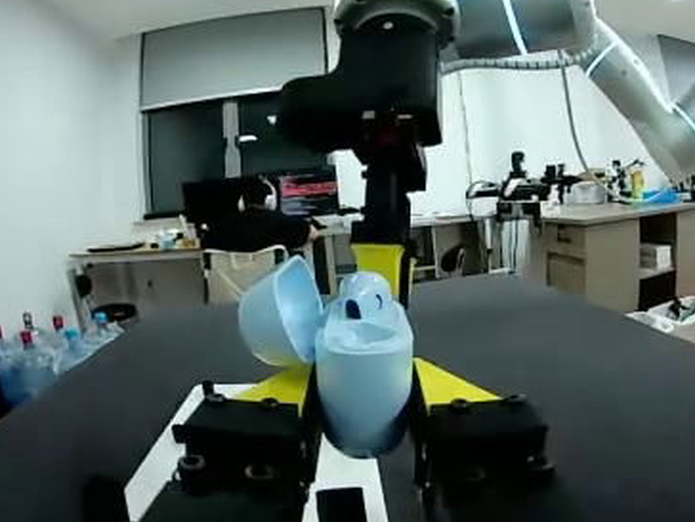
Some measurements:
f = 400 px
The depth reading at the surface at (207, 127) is 2.9m.
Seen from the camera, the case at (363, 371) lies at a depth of 0.1m.
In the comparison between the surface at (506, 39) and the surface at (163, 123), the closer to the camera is the surface at (506, 39).
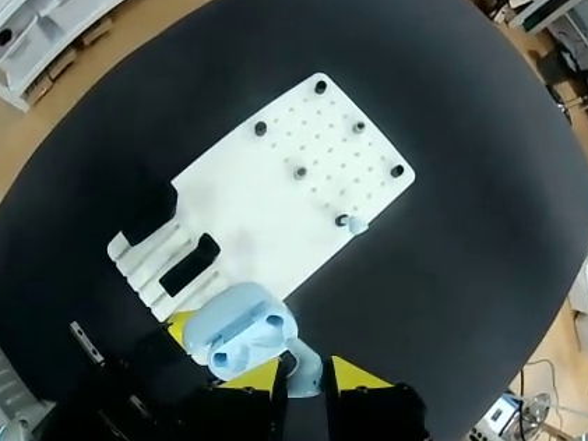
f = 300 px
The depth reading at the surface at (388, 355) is 0.3m.
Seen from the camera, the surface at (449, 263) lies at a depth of 0.3m.
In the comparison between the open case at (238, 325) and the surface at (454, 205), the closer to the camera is the open case at (238, 325).
